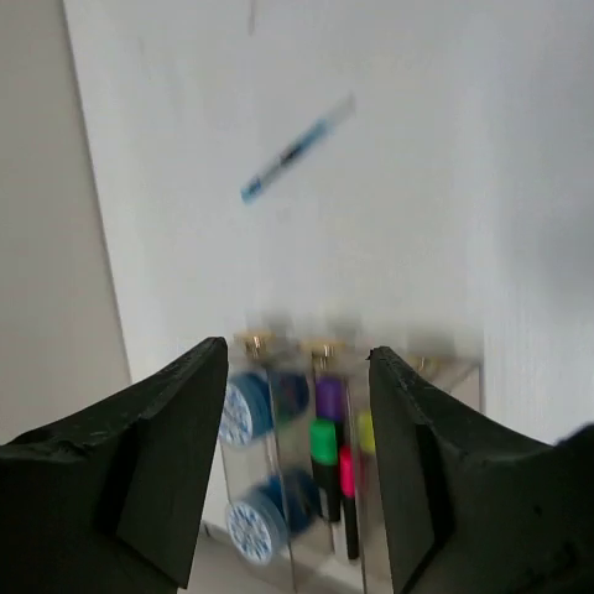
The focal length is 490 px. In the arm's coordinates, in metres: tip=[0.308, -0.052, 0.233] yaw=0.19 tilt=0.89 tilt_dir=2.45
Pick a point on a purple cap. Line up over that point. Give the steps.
Purple cap: at (331, 405)
Going straight down, the gripper lands at: (518, 264)
Offset right in the image ≈ -0.139 m
Offset up in the image ≈ -0.136 m
Image right, in the arm's axes = (cos(yaw), sin(yaw)) = (cos(0.19), sin(0.19)) = (0.982, 0.189)
Image up, in the arm's axes = (-sin(yaw), cos(yaw)) = (-0.189, 0.982)
Move = offset right × image right + offset up × image up = -0.139 × (0.982, 0.189) + (-0.136) × (-0.189, 0.982) = (-0.111, -0.160) m
New position = tip + move = (0.308, -0.052) + (-0.111, -0.160) = (0.197, -0.212) m
Distance to move = √((-0.111)² + (-0.160)²) = 0.195 m
Already lined up (within 0.02 m)? 0.195 ≥ 0.02, so no
